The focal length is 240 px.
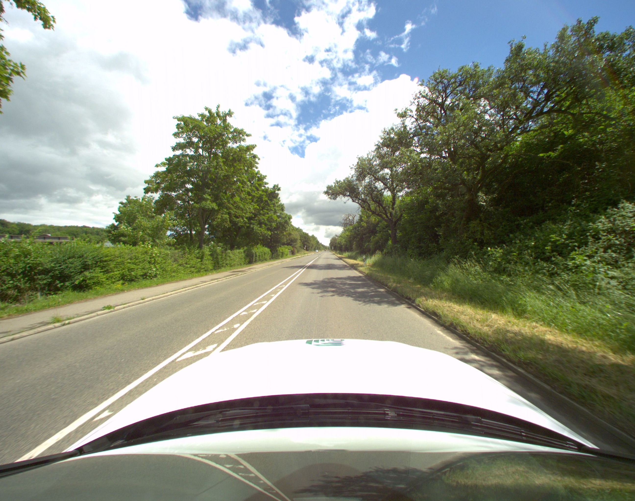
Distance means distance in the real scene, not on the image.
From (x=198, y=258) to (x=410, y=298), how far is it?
1716cm

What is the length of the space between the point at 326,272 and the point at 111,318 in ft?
38.0

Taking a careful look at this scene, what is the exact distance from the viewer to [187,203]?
875 inches

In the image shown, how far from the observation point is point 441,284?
8872 millimetres

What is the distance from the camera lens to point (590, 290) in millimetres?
5318

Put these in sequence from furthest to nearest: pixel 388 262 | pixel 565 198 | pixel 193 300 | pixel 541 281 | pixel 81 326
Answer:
pixel 388 262 → pixel 565 198 → pixel 193 300 → pixel 541 281 → pixel 81 326

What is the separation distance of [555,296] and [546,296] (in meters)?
0.98

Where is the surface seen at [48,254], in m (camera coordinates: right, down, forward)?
(-10.32, 0.20, 8.97)

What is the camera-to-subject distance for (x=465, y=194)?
974cm

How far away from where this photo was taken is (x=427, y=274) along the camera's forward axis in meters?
9.88

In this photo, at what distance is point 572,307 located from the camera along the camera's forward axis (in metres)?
4.75

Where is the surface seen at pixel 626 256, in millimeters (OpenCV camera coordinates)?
(7018, 163, 5476)

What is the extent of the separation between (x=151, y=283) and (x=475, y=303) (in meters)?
13.9

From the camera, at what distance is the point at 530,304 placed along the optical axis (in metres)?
4.97

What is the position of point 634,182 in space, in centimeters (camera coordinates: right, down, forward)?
(1023, -214, 777)

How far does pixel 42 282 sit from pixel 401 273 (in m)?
15.3

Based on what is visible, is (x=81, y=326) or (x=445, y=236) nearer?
(x=81, y=326)

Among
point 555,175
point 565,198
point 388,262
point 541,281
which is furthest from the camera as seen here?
point 388,262

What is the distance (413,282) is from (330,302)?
4.63 metres

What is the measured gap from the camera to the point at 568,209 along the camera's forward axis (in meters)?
9.07

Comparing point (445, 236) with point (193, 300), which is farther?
point (445, 236)

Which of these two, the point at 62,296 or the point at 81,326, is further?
the point at 62,296

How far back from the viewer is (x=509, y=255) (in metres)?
8.48
